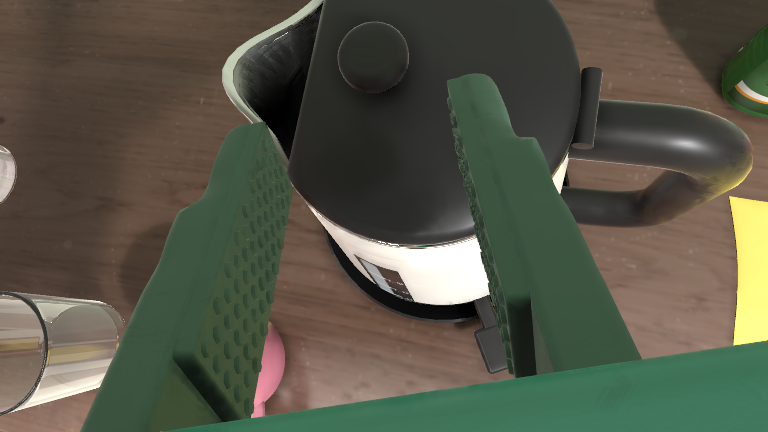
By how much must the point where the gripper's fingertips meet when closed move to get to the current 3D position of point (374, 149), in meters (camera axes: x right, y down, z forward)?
(0.002, 0.003, 0.046)

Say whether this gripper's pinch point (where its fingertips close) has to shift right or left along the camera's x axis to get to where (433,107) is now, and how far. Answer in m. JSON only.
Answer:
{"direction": "right", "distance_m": 0.023}

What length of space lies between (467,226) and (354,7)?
0.307 ft

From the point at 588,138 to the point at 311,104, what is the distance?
0.329 ft

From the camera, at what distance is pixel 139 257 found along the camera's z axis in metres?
0.439

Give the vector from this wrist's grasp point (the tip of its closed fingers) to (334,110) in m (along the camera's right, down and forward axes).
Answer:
(-0.013, -0.012, 0.052)

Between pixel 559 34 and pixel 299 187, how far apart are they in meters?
0.109

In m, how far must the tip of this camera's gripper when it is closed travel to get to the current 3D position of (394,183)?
0.047

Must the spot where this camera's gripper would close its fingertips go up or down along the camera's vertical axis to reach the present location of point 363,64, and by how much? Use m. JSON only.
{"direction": "up", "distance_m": 0.023}

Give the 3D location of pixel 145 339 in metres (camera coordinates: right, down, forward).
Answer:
(-0.036, 0.019, 0.080)

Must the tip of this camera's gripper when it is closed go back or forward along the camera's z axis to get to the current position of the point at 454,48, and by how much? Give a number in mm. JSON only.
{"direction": "forward", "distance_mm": 47}

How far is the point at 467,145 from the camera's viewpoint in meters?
0.102

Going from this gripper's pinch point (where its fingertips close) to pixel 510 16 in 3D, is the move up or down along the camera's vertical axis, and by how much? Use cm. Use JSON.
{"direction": "up", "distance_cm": 4.5}

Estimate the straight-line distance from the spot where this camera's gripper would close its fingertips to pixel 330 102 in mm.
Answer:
57

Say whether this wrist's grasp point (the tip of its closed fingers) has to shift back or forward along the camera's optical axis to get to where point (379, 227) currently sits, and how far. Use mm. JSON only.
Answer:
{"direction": "forward", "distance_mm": 45}

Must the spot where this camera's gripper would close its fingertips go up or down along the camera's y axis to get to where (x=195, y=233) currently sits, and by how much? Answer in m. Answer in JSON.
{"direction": "down", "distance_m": 0.030}

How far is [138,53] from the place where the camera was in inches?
18.63

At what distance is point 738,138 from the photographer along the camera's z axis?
0.194 meters

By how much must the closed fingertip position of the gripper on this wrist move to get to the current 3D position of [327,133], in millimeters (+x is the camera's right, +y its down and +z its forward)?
(-16, -4, 51)

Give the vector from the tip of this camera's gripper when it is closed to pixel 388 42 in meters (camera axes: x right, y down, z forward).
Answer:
(0.007, -0.030, 0.031)
